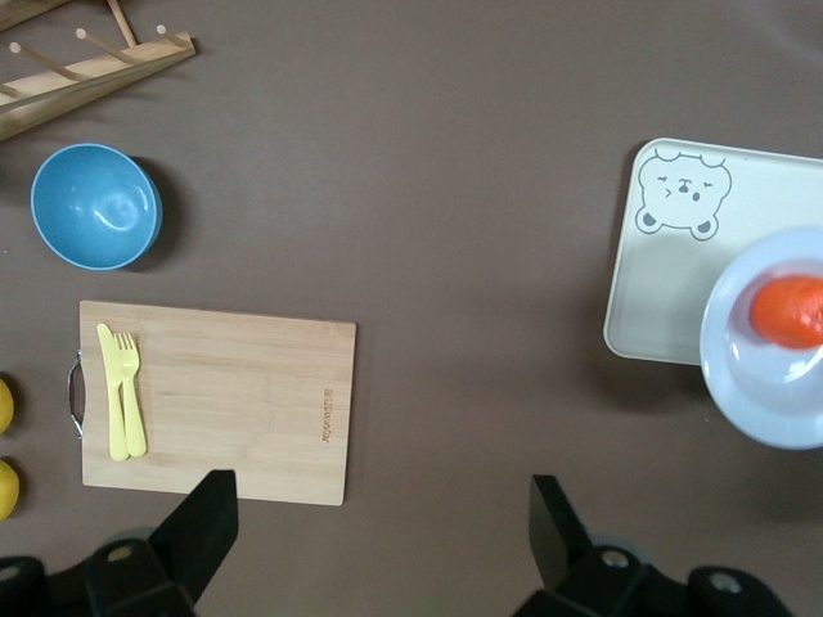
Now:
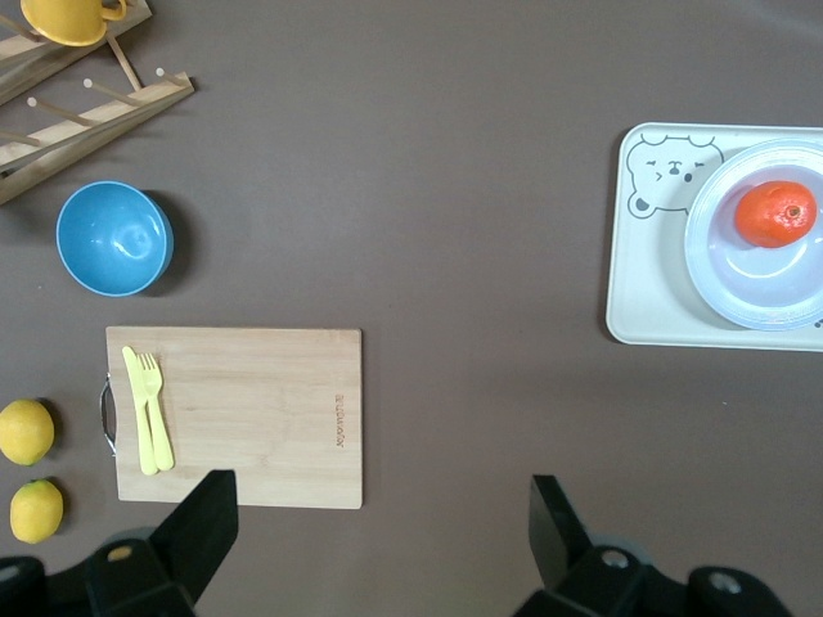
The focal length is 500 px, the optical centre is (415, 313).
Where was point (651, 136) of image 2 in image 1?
[664, 152]
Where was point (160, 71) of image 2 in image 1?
[161, 28]
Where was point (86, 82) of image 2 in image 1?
[79, 32]
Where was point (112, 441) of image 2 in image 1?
[79, 422]
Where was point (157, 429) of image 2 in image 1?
[131, 413]
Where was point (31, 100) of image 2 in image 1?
[14, 46]
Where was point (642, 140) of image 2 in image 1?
[655, 155]
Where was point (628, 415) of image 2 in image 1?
[615, 427]
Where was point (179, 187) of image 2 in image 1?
[171, 156]
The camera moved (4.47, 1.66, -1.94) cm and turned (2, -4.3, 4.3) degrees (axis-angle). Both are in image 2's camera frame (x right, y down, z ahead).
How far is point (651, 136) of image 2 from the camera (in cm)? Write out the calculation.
Match in image 1: (664, 152)
Lens distortion: small
Corrected for the turn = (664, 152) rotated by (-2, 4.3, -4.3) degrees = (697, 145)
Disparity in x = 697 - 651 = 46 px
Pixels from centre = 697 - 415 = 282 px
Depth = (focal length * move right - pixels from centre * move ahead) / disparity = (500 * 4.47 - 282 * (-1.94)) / 46 = (2235 - (-547.08)) / 46 = 2782.08 / 46 = 60.5 cm
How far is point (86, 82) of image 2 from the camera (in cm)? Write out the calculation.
Match in image 1: (79, 32)
Lens distortion: small
Corrected for the turn = (79, 32) rotated by (-2, 4.3, -4.3) degrees = (118, 90)
Disparity in x = 118 - 86 = 32 px
Pixels from centre = 118 - 415 = -297 px
Depth = (focal length * move right - pixels from centre * move ahead) / disparity = (500 * 4.47 - (-297) * (-1.94)) / 32 = (2235 - 576.18) / 32 = 1658.82 / 32 = 51.8 cm
